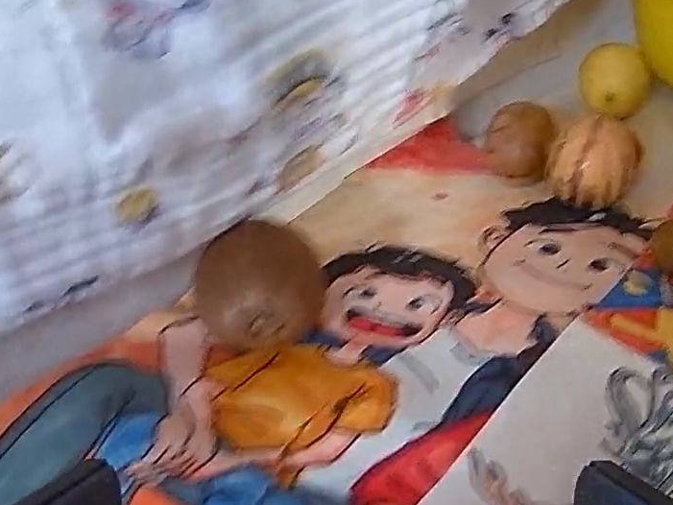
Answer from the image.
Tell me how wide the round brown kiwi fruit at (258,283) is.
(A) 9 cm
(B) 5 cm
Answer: B
